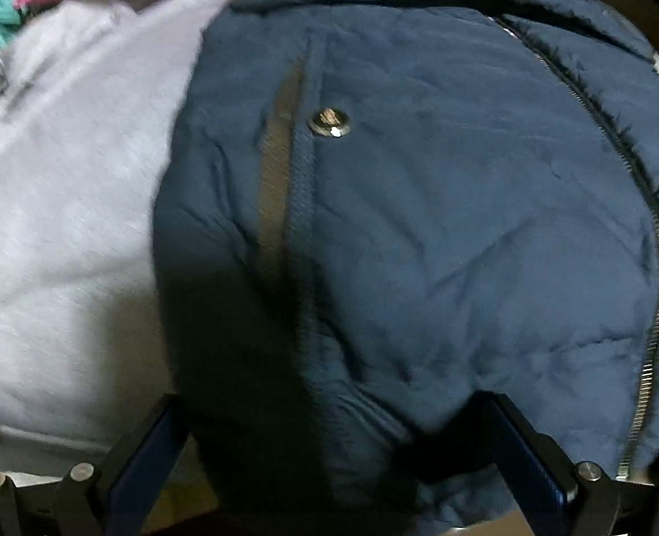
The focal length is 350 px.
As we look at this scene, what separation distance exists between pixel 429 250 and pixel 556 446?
6.6 cm

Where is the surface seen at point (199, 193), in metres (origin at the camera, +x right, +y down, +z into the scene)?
(-0.045, -0.026, 0.114)

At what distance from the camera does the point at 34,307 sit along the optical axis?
117 millimetres

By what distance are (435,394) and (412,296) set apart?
0.030 meters

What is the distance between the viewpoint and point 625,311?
0.316 feet

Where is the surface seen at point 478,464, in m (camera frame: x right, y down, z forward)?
(0.047, 0.061, 0.091)

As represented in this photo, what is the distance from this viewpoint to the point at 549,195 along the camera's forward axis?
108 mm

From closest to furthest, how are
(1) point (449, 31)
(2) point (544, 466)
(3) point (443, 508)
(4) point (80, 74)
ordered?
(2) point (544, 466), (3) point (443, 508), (1) point (449, 31), (4) point (80, 74)

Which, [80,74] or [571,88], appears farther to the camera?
[80,74]

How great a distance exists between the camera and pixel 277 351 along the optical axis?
0.310 feet

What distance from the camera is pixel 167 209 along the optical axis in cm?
11.6

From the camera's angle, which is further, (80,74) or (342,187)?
(80,74)

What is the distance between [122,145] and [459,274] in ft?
0.569

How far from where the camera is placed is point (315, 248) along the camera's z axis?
99 millimetres

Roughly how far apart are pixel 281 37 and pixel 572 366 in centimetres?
20.6

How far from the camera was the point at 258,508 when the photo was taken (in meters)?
0.084

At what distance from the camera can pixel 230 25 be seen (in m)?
0.202

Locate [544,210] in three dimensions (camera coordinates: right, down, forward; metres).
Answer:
(0.075, -0.022, 0.106)

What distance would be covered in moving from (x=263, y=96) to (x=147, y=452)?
0.432 feet

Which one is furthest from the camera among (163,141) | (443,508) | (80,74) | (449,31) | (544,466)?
(80,74)

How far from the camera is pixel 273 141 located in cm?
11.5

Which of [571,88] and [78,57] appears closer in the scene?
[571,88]
